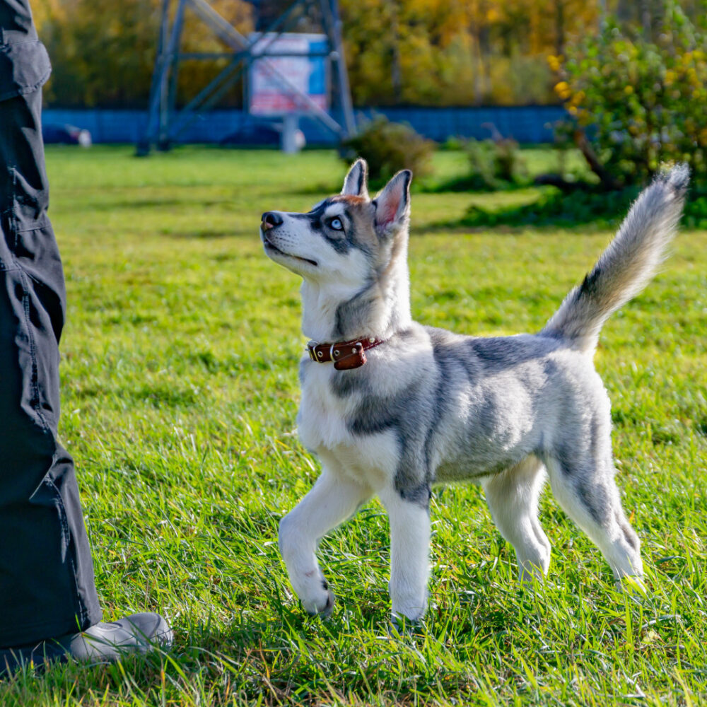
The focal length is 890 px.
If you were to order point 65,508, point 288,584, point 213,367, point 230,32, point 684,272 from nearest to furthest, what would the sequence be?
point 65,508 → point 288,584 → point 213,367 → point 684,272 → point 230,32

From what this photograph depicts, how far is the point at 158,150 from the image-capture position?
35250mm

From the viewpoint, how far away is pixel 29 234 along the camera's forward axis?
2291mm

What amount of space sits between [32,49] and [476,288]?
575cm

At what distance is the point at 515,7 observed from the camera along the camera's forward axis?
48.1 meters

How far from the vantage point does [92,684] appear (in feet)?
7.57

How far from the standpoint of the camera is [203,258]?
9641 millimetres

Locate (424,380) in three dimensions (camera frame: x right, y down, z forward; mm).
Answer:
(219, 84, 2742)

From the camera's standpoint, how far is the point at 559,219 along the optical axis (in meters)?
12.3

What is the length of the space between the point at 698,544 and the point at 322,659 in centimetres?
138

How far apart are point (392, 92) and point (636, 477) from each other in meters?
50.3

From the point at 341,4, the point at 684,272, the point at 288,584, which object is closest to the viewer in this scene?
the point at 288,584

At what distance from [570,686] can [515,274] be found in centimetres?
632

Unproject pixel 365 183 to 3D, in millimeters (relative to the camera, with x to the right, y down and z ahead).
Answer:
(46, -633, 3309)

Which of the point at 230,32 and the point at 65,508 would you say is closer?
the point at 65,508

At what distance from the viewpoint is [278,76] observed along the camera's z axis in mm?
33500

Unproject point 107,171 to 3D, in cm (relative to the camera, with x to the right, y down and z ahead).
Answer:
(-700, -517, 2523)

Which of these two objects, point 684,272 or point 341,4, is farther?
point 341,4

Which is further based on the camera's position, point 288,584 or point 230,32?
point 230,32

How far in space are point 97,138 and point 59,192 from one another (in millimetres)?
30591

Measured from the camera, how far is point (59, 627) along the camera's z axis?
233 centimetres

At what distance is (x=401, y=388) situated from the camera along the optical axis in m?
2.69

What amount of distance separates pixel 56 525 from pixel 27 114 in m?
1.06
